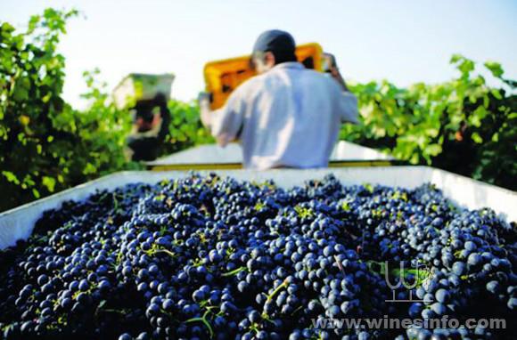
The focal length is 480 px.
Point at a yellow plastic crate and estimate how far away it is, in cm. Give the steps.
Position in the image: (244, 71)
Opposite edges: (206, 84), (322, 51)
Size in pixels = √((322 − 206)² + (84 − 51)²) = 121 px
Actual size ≈ 56.1 cm
Distance = focal length × actual size ÷ size in pixels = 480 × 56.1 ÷ 121 = 222.5 cm
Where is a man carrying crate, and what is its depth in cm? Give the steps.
Position in the image: (283, 109)
Opposite edges: (203, 121), (355, 98)
Size in pixels = √((355 − 203)² + (121 − 98)²) = 154 px
Actual size ≈ 64.0 cm
Distance = focal length × actual size ÷ size in pixels = 480 × 64.0 ÷ 154 = 199.5 cm
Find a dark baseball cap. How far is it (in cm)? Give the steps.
Position in the image: (274, 42)
Opposite edges: (255, 42), (295, 44)
Size in pixels = √((295 − 255)² + (44 − 42)²) = 40 px
Actual size ≈ 16.8 cm
Distance = focal length × actual size ÷ size in pixels = 480 × 16.8 ÷ 40 = 201.6 cm
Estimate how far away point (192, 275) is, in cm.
99.2
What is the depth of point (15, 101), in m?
1.746
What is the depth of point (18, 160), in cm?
172.0
